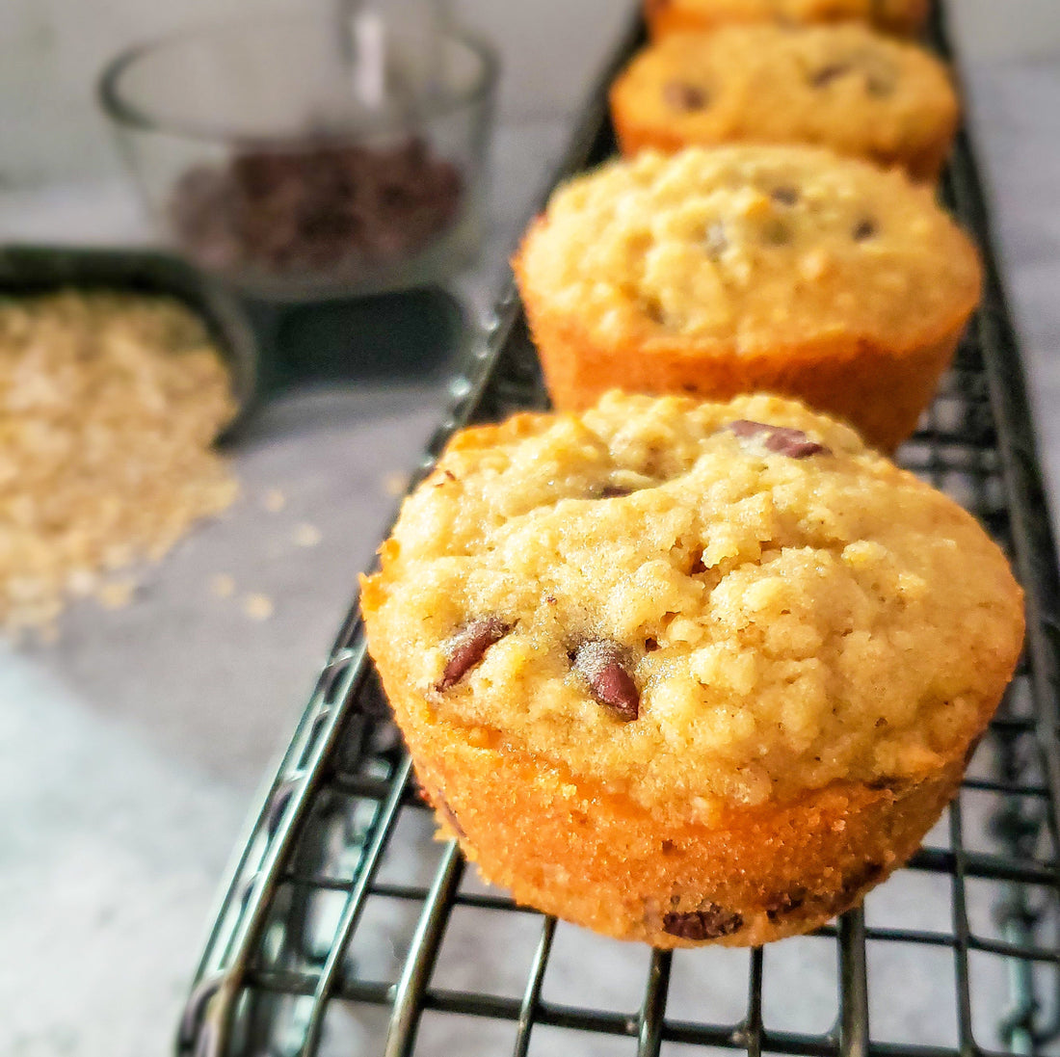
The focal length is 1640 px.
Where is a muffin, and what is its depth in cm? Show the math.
Location: (685, 658)
Opposite edges: (367, 626), (997, 696)
Apparent size = sqrt((997 - 367)^2 + (696 - 626)^2) = 634 px
Actual size ≈ 8.0 cm
Distance from the camera = focal length * actual size / apparent size = 1640 * 8.0 / 634 = 20.7 cm
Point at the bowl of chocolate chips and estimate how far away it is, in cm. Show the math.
Location: (313, 146)
Opposite edges: (119, 137), (485, 152)
Apparent size = sqrt((485 - 119)^2 + (152 - 137)^2) = 366 px
Actual size ≈ 8.1 cm
Distance from the camera = focal length * actual size / apparent size = 1640 * 8.1 / 366 = 36.3 cm
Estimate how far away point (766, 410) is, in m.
0.23
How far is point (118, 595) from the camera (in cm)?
32.4
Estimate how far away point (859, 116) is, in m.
0.28
